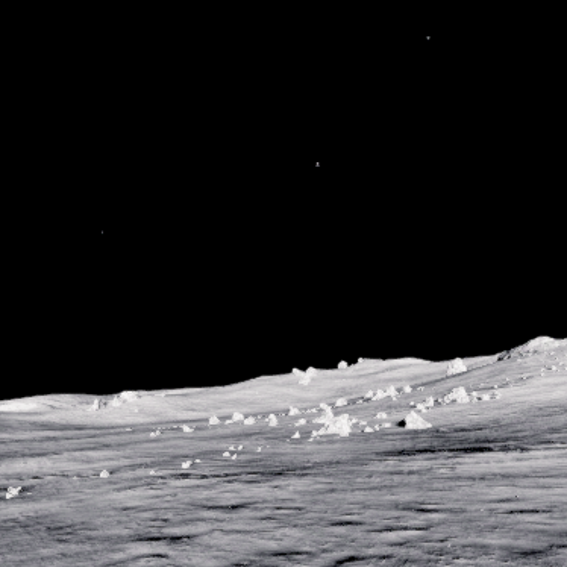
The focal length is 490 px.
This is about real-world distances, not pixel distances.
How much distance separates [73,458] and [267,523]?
82.8 ft

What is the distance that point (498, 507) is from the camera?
11.4 metres

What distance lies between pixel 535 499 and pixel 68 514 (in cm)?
1394

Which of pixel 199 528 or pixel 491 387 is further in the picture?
pixel 491 387

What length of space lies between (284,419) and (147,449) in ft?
79.5

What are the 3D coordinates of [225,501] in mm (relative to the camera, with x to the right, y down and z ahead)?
(-1877, 7004, 14696)

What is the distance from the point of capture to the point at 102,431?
60.0 metres

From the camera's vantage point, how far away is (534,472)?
50.6ft

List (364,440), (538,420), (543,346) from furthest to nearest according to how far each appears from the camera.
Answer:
(543,346)
(538,420)
(364,440)

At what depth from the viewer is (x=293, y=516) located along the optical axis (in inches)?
474

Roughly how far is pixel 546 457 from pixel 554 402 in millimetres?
25613

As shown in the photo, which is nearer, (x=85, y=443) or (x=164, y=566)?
(x=164, y=566)

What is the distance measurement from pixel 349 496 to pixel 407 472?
14.0ft

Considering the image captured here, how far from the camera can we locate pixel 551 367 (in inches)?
2419

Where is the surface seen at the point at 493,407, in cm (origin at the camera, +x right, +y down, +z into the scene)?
(1800, 1102, 4204)

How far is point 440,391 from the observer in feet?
190

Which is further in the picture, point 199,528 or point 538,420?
point 538,420

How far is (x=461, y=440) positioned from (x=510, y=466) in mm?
9329

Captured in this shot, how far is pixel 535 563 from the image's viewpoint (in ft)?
25.3

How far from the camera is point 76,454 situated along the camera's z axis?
34.2 m

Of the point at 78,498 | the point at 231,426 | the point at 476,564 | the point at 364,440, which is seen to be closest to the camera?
the point at 476,564

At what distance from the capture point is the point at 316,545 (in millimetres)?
9487

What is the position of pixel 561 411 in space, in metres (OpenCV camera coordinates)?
(19.91, 9.53, 35.28)
